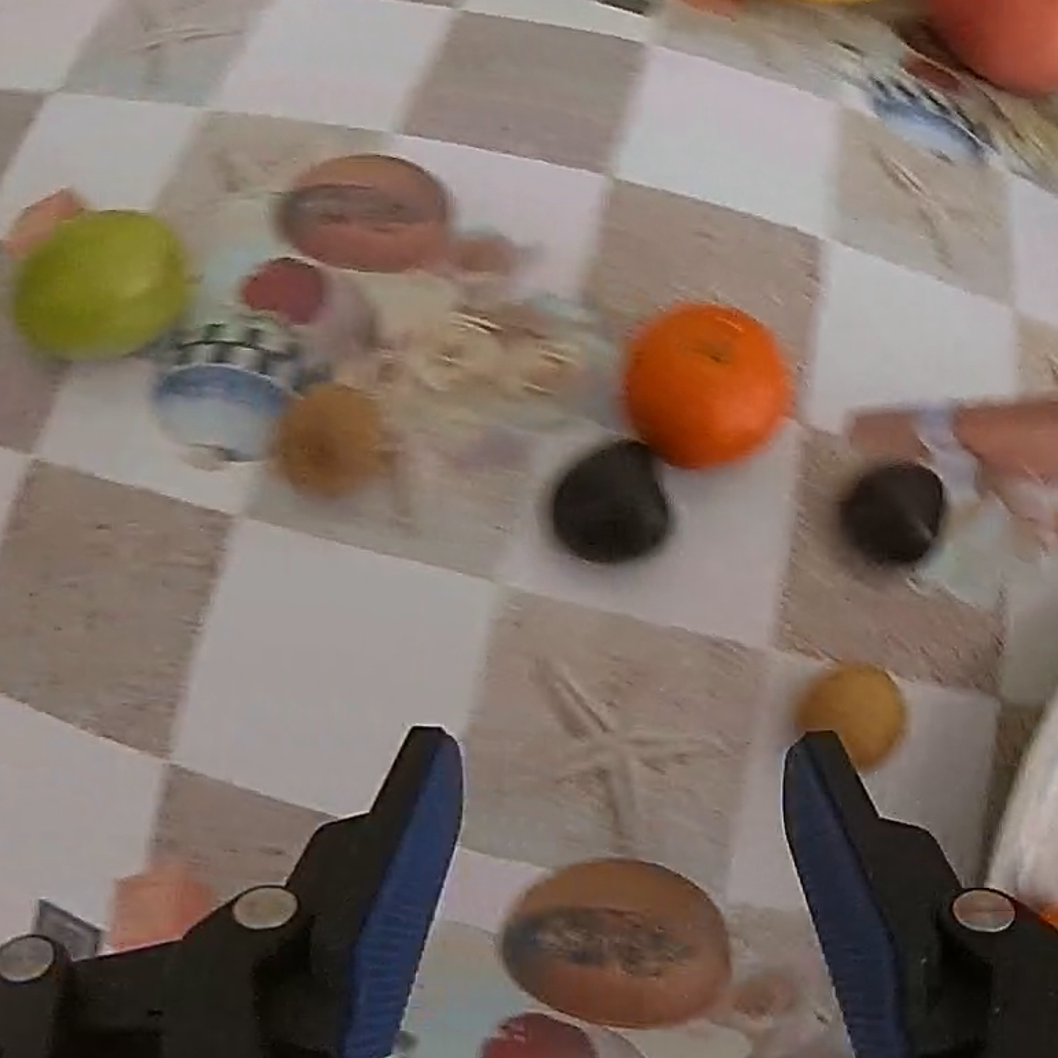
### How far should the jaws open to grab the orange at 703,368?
3.9 centimetres

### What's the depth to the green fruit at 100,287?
17.2 centimetres

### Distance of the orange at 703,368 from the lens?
18.5 centimetres

